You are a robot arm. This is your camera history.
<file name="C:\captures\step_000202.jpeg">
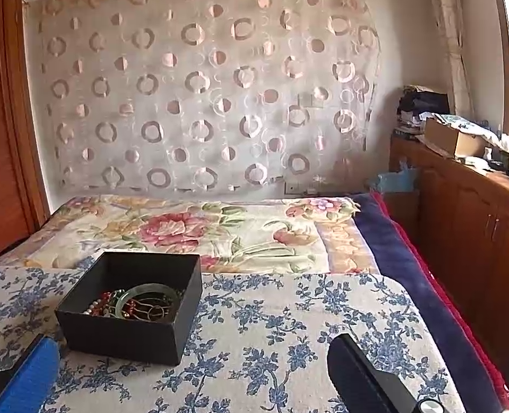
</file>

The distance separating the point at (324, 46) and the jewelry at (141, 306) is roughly 2.05 m.
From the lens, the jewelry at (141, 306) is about 0.34 m away.
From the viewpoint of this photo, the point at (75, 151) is 2.09 m away.
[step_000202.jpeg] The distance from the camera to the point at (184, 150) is 2.14 m.
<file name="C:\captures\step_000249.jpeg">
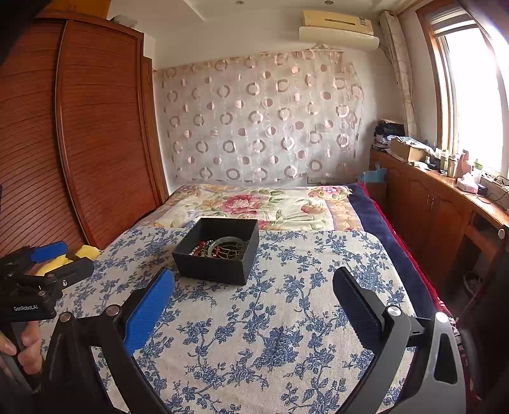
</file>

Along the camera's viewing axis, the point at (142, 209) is 1.23 m out.
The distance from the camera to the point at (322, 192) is 1.34 m.
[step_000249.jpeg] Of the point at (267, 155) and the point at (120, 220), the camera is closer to the point at (120, 220).
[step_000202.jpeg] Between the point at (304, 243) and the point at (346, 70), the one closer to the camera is the point at (304, 243).
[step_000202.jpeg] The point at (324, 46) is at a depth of 1.93 m.
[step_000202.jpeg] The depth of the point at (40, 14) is 1.71 m.
